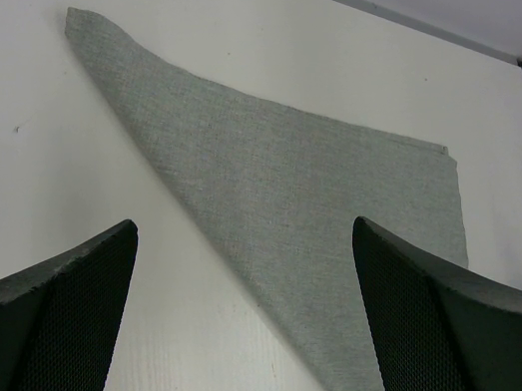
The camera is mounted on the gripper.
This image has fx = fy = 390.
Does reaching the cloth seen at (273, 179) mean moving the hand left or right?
right
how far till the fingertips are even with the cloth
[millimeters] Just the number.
155
